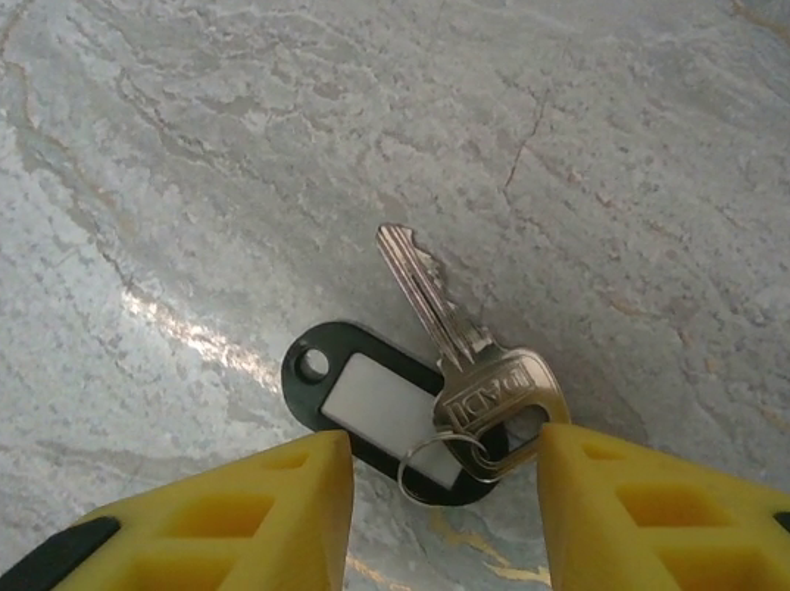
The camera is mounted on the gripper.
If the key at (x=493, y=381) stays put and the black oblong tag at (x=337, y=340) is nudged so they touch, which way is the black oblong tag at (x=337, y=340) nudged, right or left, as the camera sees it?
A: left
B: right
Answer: B
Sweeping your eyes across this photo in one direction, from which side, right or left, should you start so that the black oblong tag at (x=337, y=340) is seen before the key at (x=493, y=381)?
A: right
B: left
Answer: B
